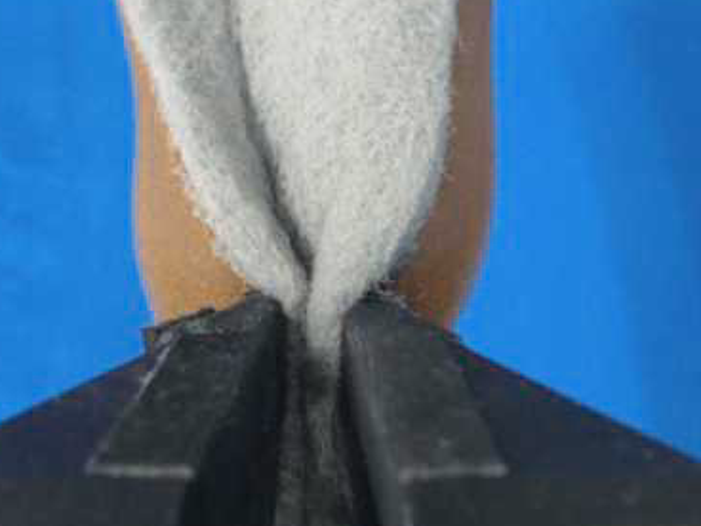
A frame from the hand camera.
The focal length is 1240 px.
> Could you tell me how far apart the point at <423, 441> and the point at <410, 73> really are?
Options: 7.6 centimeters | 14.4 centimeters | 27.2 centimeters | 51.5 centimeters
7.6 centimeters
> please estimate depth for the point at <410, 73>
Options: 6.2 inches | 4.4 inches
6.2 inches
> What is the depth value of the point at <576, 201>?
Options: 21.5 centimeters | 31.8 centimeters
31.8 centimeters
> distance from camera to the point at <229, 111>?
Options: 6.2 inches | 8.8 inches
6.2 inches
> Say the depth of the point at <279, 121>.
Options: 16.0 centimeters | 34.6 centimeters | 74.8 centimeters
16.0 centimeters
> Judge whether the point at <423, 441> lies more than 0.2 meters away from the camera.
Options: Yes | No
No
